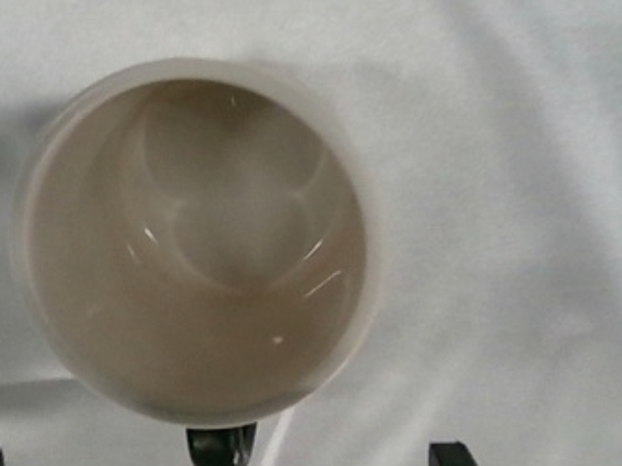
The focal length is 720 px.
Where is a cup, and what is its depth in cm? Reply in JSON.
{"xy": [195, 251], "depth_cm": 25.0}
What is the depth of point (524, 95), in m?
0.24
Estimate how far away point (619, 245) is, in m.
0.25
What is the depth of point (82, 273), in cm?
21.5
